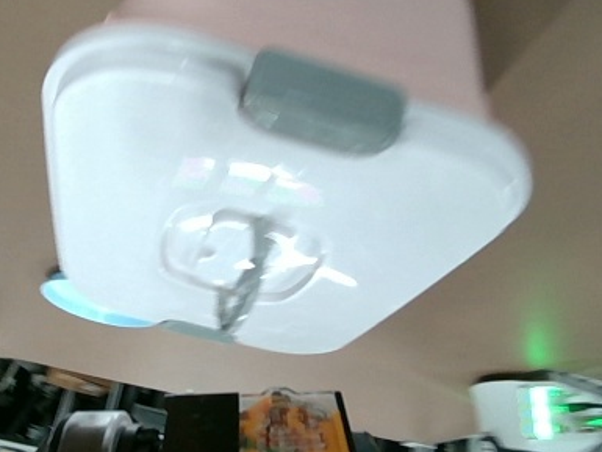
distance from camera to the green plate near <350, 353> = Not in frame
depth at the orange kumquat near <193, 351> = Not found
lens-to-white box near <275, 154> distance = 11.1 inches
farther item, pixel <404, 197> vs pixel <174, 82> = Pixel <404, 197>
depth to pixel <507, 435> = 37.6 inches
